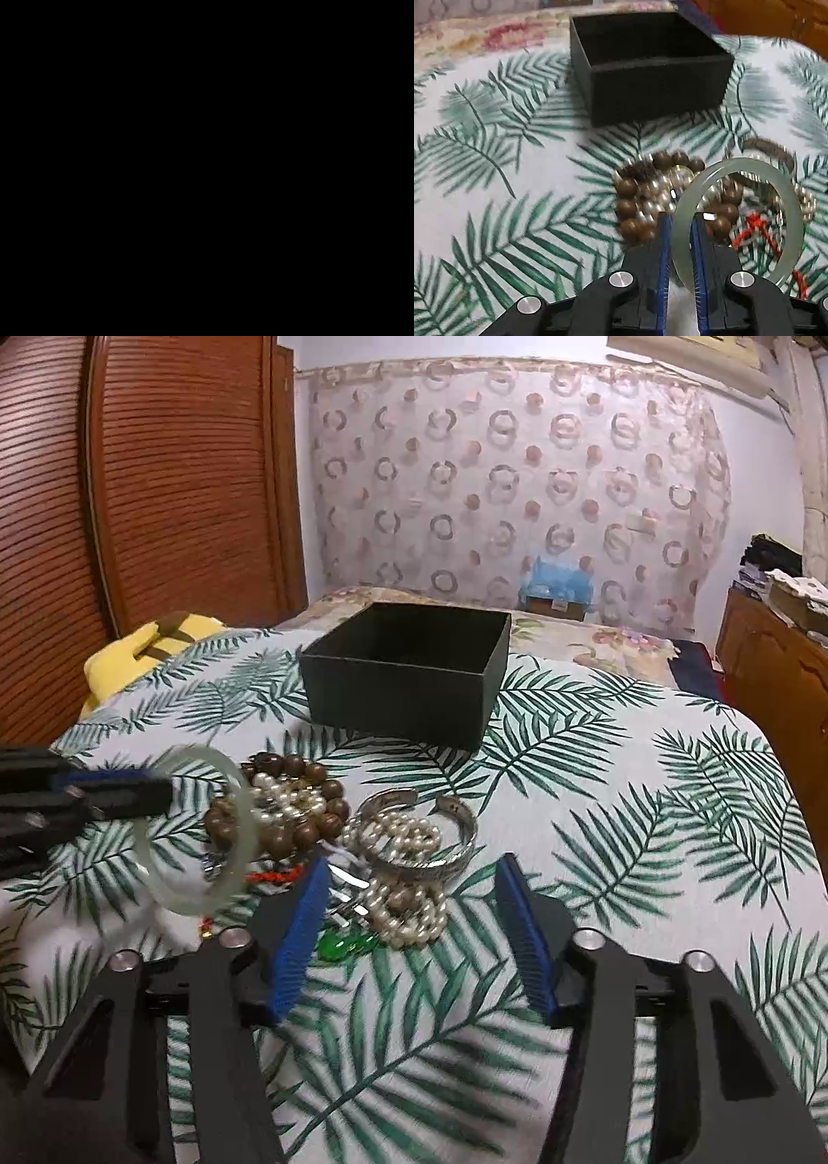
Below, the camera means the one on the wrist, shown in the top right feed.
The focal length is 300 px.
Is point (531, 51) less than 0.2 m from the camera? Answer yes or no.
no
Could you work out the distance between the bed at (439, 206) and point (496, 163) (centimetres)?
5.8 cm
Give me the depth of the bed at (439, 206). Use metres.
0.192 m
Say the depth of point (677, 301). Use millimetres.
153 mm
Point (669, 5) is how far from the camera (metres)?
1.339 m
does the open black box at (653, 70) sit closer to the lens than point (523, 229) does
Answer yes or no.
no
